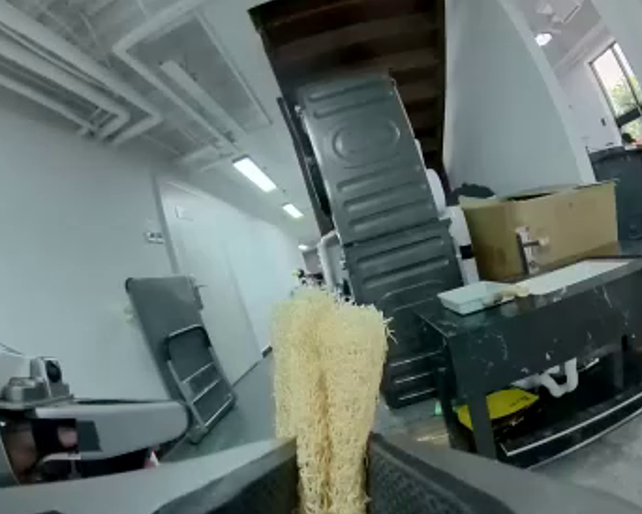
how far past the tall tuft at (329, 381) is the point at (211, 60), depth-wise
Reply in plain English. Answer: It's 1.75 m farther away.
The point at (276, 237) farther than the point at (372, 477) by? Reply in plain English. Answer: The point at (276, 237) is 4.60 m farther back.
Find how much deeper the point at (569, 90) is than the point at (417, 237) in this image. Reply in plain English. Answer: 0.92 m behind.
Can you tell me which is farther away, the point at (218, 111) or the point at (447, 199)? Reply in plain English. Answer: Farther: the point at (218, 111)
